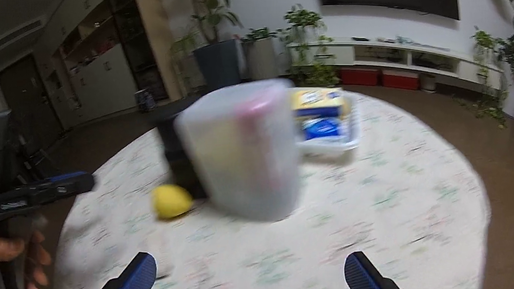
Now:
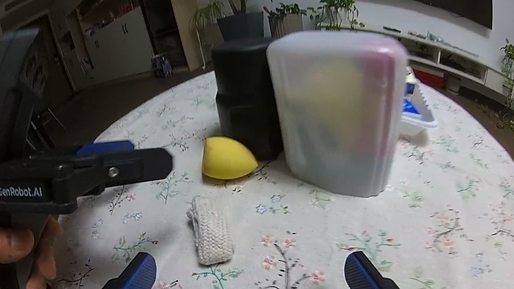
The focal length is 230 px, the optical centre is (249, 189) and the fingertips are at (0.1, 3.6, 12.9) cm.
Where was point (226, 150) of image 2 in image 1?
[167, 195]
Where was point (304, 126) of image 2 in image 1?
[214, 174]
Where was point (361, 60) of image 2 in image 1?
[240, 119]
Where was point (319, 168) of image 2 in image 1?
[232, 203]
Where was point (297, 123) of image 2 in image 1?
[210, 172]
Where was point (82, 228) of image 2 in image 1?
[74, 259]
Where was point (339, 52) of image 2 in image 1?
[225, 116]
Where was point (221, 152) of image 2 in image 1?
[164, 197]
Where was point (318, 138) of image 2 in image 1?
[225, 181]
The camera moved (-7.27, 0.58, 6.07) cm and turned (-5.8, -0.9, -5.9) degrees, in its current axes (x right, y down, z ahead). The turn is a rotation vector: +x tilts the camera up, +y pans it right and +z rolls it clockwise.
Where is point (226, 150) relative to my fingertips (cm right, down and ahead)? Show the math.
In image 1: (167, 195)
Lens distortion: too large to triangulate
Depth by eye ≈ 19.6 cm
Right of the camera = (x - centre x) × depth / focal length = (226 - 249) × 19.6 / 230 = -2.0 cm
Down from the camera = (y - centre y) × depth / focal length = (150 - 189) × 19.6 / 230 = -3.3 cm
Offset = (right, down, depth) - fingertips = (-2.0, -3.3, 19.6) - (0.1, 3.6, 12.9) = (-2.1, -6.9, 6.7) cm
If I closed now, would that point be between the fingertips? no
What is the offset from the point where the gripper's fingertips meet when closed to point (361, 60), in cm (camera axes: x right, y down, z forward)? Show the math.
In image 1: (240, 119)
Lens distortion: too large to triangulate
Depth by eye ≈ 11.2 cm
Right of the camera ≈ 6.8 cm
Down from the camera ≈ -7.9 cm
Offset = (right, down, depth) - fingertips = (6.8, -7.9, 11.2) - (0.1, 3.6, 12.9) = (6.7, -11.5, -1.7) cm
If I closed now, would that point be between the fingertips? no
